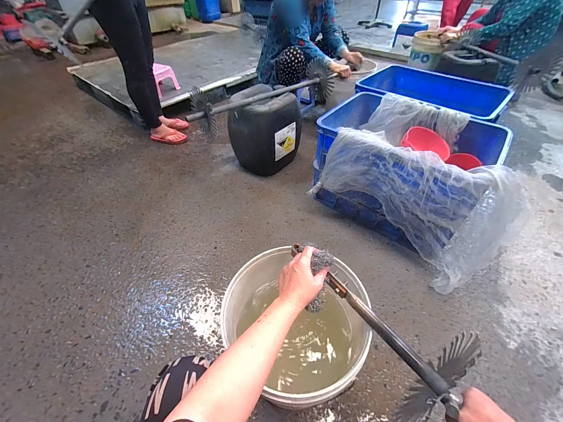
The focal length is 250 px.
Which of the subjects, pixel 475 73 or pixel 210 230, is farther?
pixel 475 73

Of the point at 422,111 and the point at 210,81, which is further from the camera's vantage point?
the point at 210,81

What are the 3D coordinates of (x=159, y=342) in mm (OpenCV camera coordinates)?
(-395, 424, 814)

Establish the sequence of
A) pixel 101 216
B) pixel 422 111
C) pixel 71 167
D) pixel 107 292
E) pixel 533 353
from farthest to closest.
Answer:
pixel 71 167 > pixel 101 216 > pixel 422 111 > pixel 107 292 > pixel 533 353

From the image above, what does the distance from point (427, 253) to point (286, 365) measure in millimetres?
681

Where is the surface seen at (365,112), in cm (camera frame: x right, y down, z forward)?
(42.6, -50.4, 128.2)

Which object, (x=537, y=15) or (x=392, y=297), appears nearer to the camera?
(x=392, y=297)

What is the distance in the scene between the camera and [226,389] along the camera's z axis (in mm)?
324

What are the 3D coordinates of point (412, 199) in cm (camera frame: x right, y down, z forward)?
(43.2, -3.7, 83.0)

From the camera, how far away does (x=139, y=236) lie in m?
1.122

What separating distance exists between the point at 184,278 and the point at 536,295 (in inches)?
50.21

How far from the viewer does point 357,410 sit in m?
0.676

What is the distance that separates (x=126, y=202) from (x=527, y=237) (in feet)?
6.122

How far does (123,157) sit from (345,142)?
146.4cm

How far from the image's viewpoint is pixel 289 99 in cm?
121.9

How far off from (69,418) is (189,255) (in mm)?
558

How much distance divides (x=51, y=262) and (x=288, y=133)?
1196 millimetres

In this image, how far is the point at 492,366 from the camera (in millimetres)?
745

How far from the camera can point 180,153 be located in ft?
5.407

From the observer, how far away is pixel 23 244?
1154 mm

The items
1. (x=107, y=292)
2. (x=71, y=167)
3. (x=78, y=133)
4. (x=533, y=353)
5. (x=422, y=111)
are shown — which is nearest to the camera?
(x=533, y=353)

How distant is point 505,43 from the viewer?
1.771 metres

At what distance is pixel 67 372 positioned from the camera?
2.475 ft
